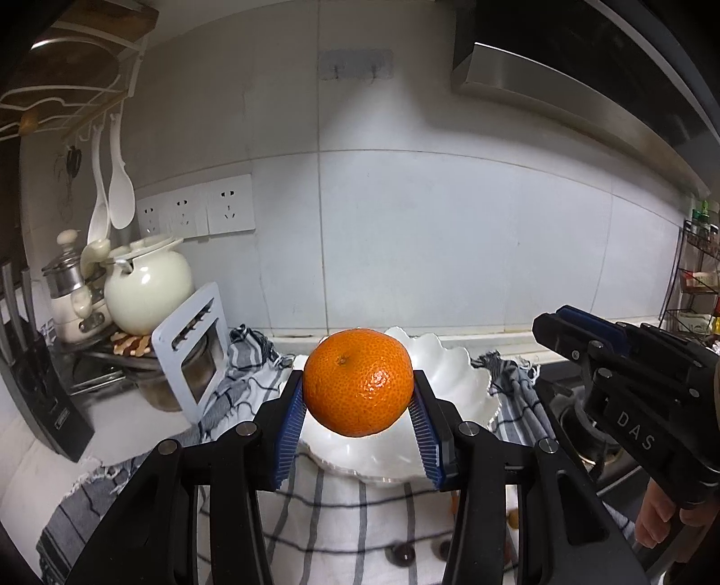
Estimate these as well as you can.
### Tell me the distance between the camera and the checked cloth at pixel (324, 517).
approx. 0.24 m

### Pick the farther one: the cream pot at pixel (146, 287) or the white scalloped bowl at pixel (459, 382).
the white scalloped bowl

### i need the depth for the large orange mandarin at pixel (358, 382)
approx. 0.10 m

